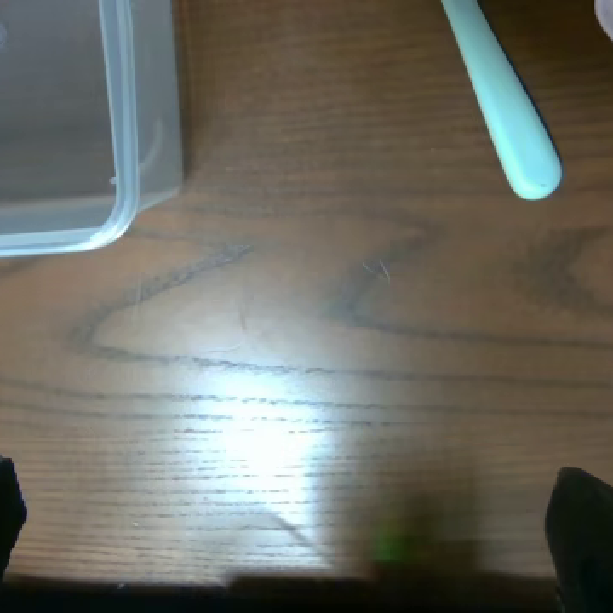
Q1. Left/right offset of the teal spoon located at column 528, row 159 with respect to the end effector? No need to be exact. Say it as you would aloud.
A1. eleven centimetres right

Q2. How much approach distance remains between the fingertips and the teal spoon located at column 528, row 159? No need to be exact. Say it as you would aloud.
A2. seventeen centimetres

